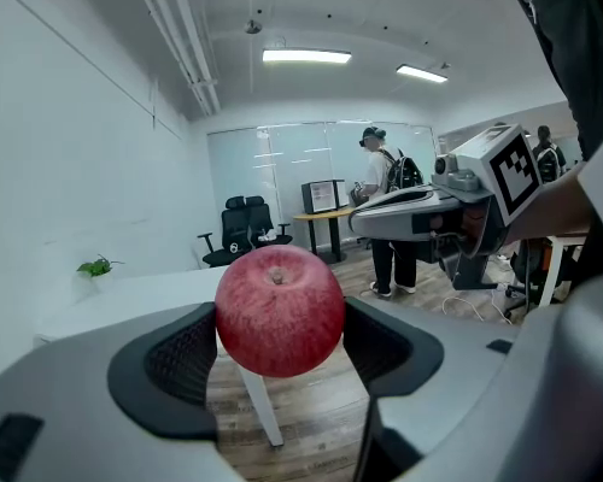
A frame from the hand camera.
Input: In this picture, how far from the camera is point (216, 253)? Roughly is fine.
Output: 234 cm
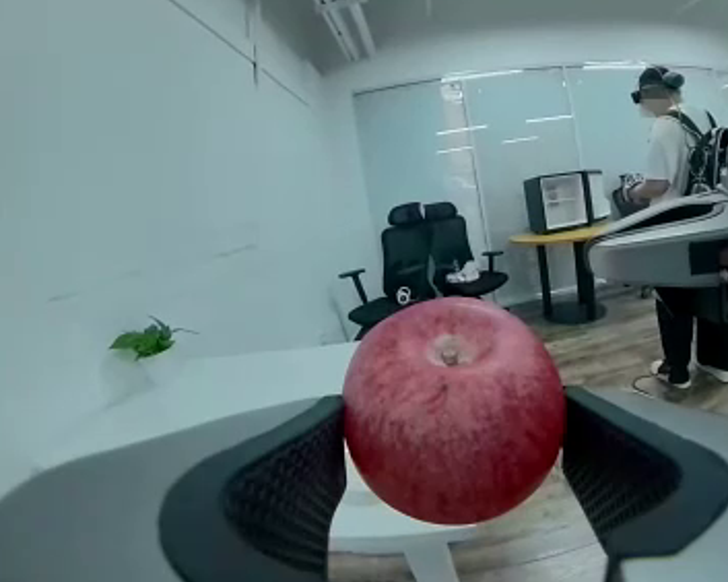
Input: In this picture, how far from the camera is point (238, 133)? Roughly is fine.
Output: 148 cm
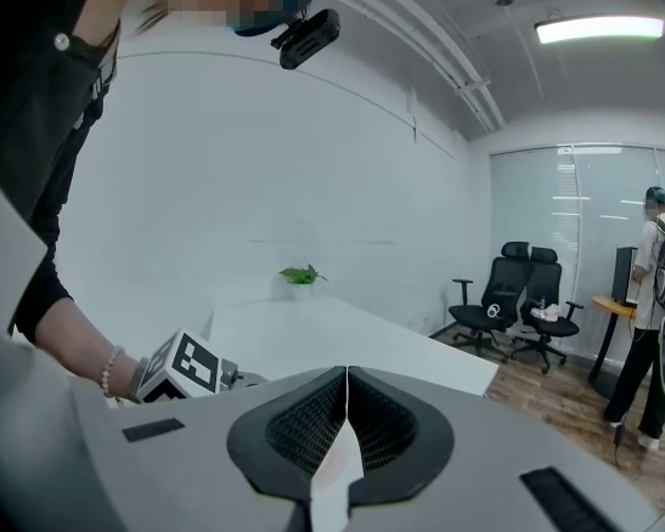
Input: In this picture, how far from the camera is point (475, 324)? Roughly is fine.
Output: 128 cm
